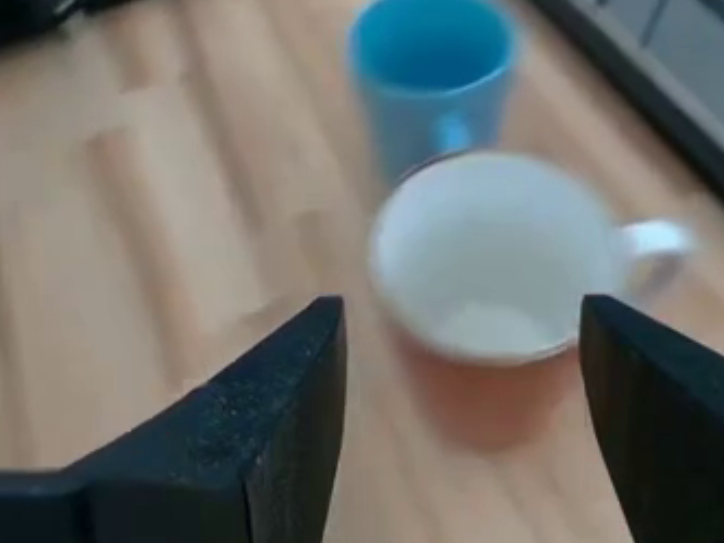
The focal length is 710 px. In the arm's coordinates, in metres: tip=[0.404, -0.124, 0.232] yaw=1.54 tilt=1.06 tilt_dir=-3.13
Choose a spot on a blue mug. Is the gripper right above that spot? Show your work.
Blue mug: at (432, 42)
Going straight down, the gripper lands: below the picture
Error right in the picture ≈ -0.011 m
Error up in the picture ≈ 0.280 m
Picture right, in the arm's axes = (cos(yaw), sin(yaw)) = (cos(1.54), sin(1.54)) = (0.031, 1.000)
Picture up, in the arm's axes = (-sin(yaw), cos(yaw)) = (-1.000, 0.031)
Move = error right × picture right + error up × picture up = -0.011 × (0.031, 1.000) + 0.280 × (-1.000, 0.031) = (-0.280, -0.002) m
New position = tip + move = (0.404, -0.124) + (-0.280, -0.002) = (0.124, -0.126) m
Distance to move = √((-0.280)² + (-0.002)²) = 0.280 m
Lined up (within 0.02 m)? 0.280 ≥ 0.02, so no
